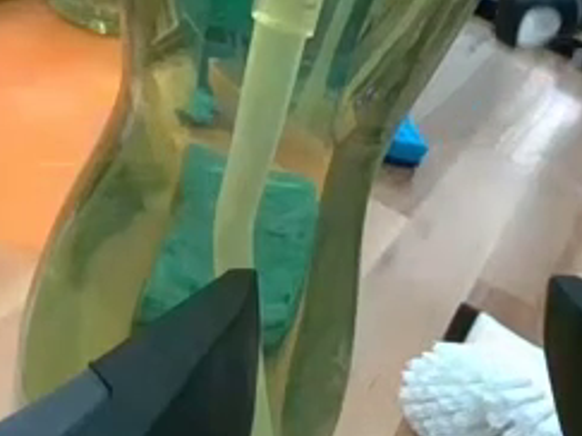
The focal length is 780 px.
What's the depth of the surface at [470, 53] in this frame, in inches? It's about 25.7in away.
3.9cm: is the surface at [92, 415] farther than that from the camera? Yes.
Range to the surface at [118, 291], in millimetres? Its depth is about 143mm.
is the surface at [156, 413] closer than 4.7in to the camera Yes.
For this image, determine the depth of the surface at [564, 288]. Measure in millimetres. It's roughly 98mm from the lens.
